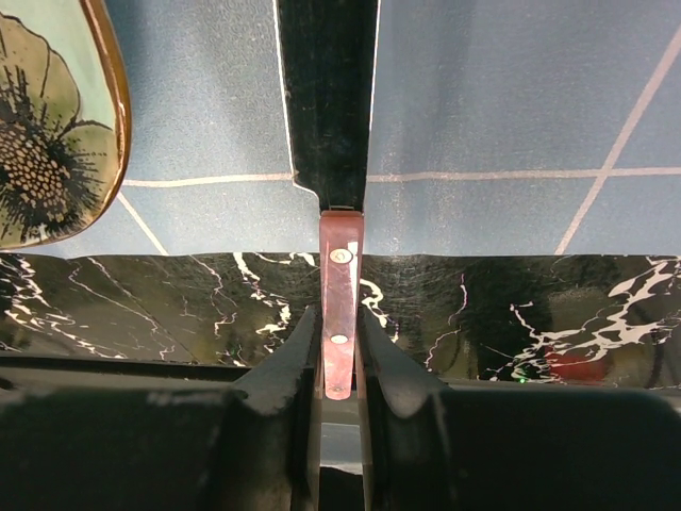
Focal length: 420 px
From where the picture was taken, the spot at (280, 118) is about 11.9 cm away.
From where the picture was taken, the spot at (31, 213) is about 13.7 cm away.
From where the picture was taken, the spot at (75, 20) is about 7.9 cm away.
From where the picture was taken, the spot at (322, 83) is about 8.0 cm away.
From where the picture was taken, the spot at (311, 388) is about 8.1 cm away.
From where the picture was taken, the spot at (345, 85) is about 8.0 cm away.
